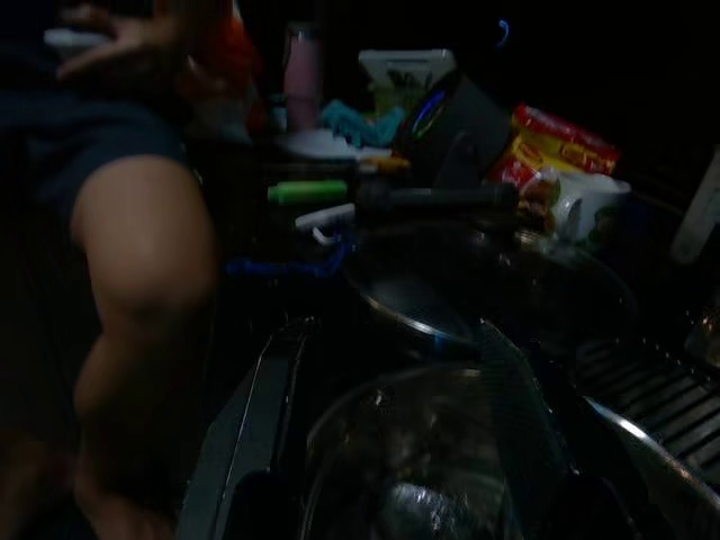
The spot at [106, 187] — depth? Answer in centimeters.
42.9 centimeters
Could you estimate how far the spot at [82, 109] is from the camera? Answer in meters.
0.468 meters
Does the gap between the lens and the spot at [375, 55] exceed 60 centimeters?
yes
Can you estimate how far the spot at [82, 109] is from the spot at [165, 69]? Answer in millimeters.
98 millimeters
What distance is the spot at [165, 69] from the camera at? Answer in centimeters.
50.5 centimeters
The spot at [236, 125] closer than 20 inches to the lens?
no
